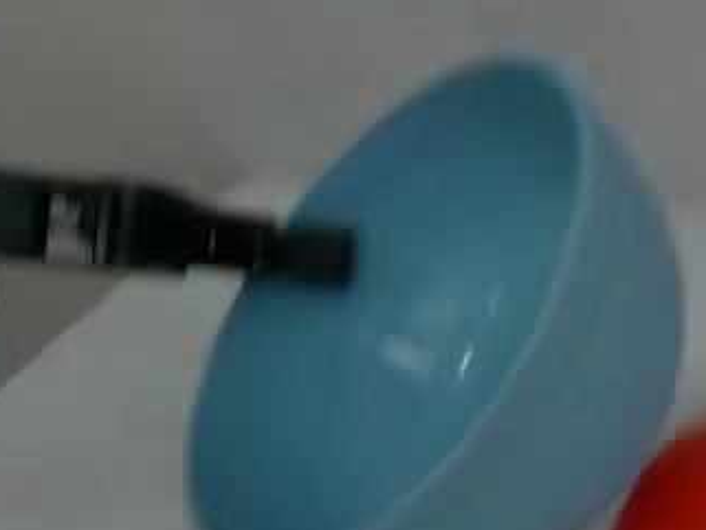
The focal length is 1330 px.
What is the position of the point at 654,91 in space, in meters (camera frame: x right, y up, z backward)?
(0.119, 0.068, -0.534)

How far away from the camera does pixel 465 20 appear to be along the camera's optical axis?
59.1 centimetres

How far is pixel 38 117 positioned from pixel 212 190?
0.157m

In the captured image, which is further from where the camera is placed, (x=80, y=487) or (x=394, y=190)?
(x=80, y=487)

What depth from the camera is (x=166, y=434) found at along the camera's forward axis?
0.668 meters

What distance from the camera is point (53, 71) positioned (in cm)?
87.7

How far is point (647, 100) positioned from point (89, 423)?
35.0cm

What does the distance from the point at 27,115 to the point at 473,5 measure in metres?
0.452

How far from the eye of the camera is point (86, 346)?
2.639 ft

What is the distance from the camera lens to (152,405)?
2.306 ft

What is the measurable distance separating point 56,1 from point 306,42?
0.693 feet

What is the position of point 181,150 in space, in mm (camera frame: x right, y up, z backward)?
(-109, 72, -846)

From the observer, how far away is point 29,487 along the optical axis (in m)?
0.687

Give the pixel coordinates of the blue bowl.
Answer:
(445, 357)

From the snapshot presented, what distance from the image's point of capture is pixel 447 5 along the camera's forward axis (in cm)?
59.2

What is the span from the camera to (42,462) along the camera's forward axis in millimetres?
702
